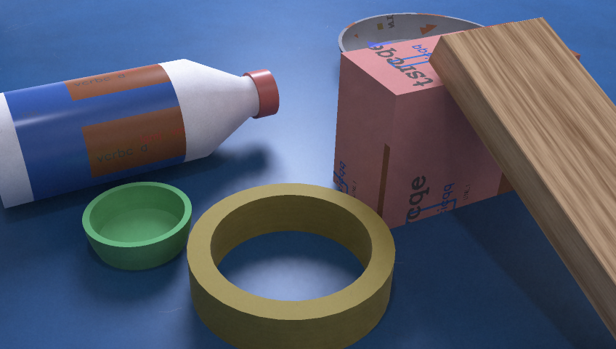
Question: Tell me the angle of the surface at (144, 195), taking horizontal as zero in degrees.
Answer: 81°

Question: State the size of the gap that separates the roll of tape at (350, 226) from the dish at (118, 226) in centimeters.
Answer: 0.8 centimeters

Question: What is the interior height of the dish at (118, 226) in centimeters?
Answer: 1.4 centimeters

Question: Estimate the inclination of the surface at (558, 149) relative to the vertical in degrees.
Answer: 66°

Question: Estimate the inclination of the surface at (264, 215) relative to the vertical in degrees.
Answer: 0°

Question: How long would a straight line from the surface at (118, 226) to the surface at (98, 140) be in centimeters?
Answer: 4.7 centimeters

